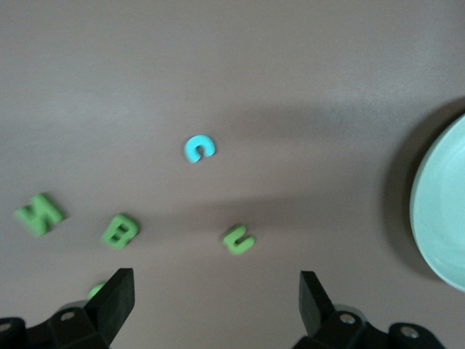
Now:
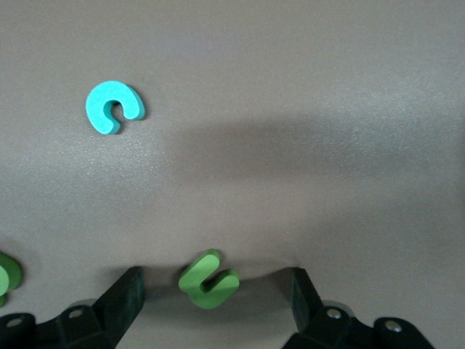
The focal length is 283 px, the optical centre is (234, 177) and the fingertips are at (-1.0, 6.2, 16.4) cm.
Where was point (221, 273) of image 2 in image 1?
[244, 237]
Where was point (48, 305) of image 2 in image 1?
[149, 246]
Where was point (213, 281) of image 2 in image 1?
[240, 241]
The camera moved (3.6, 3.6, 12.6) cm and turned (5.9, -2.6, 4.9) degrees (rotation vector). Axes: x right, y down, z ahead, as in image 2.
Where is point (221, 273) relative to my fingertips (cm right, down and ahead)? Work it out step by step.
In image 1: (244, 237)
Lens distortion: small
Corrected for the turn = (244, 237) rotated by (-5.9, 2.6, -4.9) degrees = (264, 267)
Parallax in x = 264 - 221 = 43 px
Pixels from centre = 264 - 234 = 30 px
Depth = (focal length · move right - pixels from centre · move ahead) / parallax = (283 · 3.6 - 30 · 12.6) / 43 = (1018.8 - 378) / 43 = 640.8 / 43 = 14.9 cm
Right of the camera = (x - centre x) · depth / focal length = (221 - 234) · 14.9 / 283 = -0.7 cm
Down from the camera = (y - centre y) · depth / focal length = (273 - 177) · 14.9 / 283 = 5.1 cm
Offset = (right, down, depth) - fingertips = (-0.7, 5.1, 14.9) - (-1.0, 6.2, 16.4) = (0.3, -1.1, -1.5) cm
Between the fingers? maybe
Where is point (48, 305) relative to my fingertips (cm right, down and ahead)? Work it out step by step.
In image 1: (149, 246)
Lens distortion: small
Corrected for the turn = (149, 246) rotated by (-5.9, 2.6, -4.9) degrees = (168, 283)
Parallax in x = 168 - 48 = 120 px
Pixels from centre = 168 - 234 = -66 px
Depth = (focal length · move right - pixels from centre · move ahead) / parallax = (283 · 3.6 - (-66) · 12.6) / 120 = (1018.8 - (-831.6)) / 120 = 1850.4 / 120 = 15.4 cm
Right of the camera ≈ -10.3 cm
Down from the camera ≈ 7.0 cm
Offset = (right, down, depth) - fingertips = (-10.3, 7.0, 15.4) - (-1.0, 6.2, 16.4) = (-9.3, 0.8, -1.0) cm
Between the fingers? no
